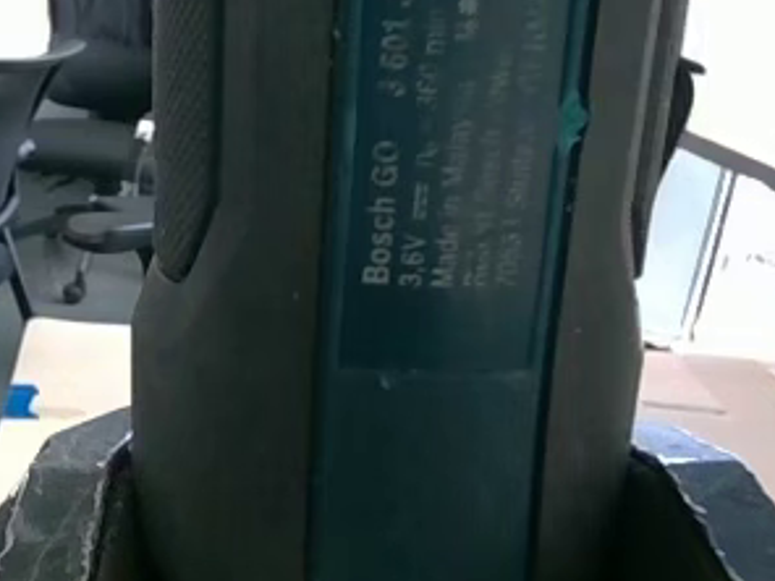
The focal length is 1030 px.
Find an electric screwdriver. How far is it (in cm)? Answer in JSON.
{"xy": [409, 163], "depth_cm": 6.0}
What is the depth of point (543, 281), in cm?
6.3
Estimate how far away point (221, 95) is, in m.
0.063
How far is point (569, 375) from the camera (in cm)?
6.6
